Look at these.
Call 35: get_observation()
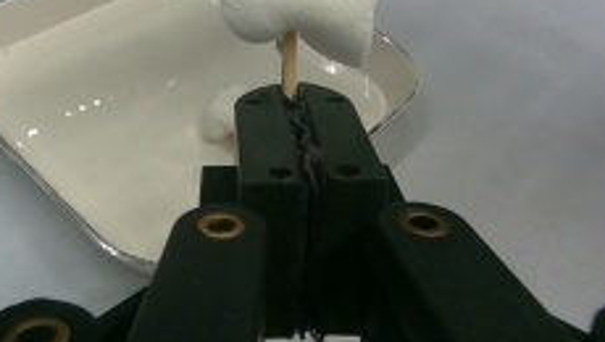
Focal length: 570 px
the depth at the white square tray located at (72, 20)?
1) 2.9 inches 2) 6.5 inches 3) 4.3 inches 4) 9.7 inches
4
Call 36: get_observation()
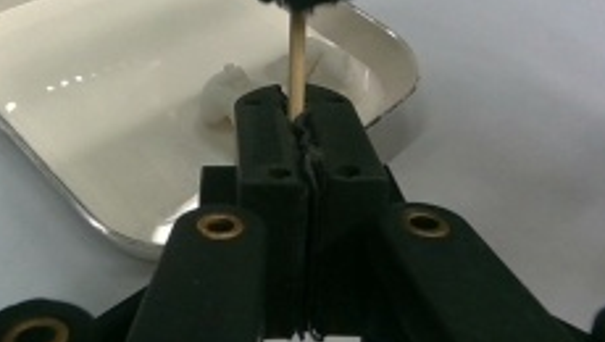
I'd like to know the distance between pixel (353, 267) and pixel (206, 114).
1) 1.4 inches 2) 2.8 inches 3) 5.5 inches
3
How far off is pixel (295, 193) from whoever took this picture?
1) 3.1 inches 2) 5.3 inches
1
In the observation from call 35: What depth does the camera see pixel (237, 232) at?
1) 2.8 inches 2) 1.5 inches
1
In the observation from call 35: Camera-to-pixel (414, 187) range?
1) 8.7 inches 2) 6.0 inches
1
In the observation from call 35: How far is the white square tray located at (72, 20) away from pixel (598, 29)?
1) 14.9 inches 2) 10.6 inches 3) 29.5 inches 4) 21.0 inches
2
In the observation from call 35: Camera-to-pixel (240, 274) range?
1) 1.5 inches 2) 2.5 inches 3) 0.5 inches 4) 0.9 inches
2
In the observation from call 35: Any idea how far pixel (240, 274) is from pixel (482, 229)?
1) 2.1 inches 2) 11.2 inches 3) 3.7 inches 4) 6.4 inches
4
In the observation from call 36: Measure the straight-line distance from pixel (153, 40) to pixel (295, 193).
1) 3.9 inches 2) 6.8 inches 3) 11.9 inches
2
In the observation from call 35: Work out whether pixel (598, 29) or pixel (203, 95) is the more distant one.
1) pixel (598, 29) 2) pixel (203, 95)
1
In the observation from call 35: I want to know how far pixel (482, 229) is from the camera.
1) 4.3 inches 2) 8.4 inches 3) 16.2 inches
2
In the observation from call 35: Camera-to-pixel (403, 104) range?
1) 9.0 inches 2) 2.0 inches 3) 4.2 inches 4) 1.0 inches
1
